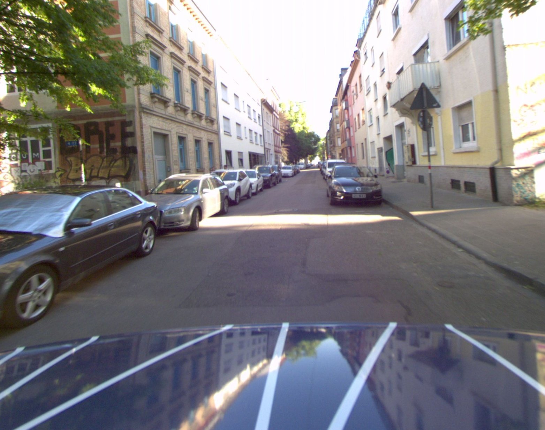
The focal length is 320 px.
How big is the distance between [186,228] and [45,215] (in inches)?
151

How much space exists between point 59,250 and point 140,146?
979 cm

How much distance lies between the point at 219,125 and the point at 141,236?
59.6 feet

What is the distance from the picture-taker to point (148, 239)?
6553mm

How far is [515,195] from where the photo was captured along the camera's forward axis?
7.39 meters

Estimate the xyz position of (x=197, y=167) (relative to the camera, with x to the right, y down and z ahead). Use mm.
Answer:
(-4581, -2950, 19539)

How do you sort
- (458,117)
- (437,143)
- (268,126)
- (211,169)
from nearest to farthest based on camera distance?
(458,117) → (437,143) → (211,169) → (268,126)

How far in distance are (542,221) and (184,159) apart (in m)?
15.7

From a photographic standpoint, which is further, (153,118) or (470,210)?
(153,118)

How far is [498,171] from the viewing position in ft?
25.7

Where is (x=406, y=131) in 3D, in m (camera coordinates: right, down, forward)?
(7.05, -4.37, 15.94)

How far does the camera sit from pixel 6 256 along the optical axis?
3841 mm

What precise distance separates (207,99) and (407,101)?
13.8 metres

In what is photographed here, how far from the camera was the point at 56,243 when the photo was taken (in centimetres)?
429

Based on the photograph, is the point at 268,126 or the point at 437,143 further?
the point at 268,126

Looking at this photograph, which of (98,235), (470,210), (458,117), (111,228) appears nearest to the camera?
(98,235)

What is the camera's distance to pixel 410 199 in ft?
36.3

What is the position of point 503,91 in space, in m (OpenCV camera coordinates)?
(5.81, -3.08, 7.36)

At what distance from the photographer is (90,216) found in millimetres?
5338

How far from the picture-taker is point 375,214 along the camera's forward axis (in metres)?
9.63

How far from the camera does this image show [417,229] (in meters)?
7.40

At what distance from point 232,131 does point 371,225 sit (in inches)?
819

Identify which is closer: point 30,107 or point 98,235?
point 98,235
